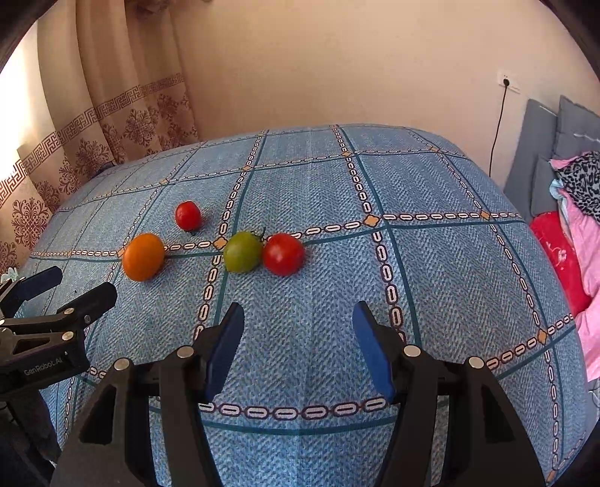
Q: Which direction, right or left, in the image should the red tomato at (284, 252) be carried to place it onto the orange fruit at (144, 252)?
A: Left
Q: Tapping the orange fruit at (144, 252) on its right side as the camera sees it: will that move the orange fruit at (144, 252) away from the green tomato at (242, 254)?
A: Yes
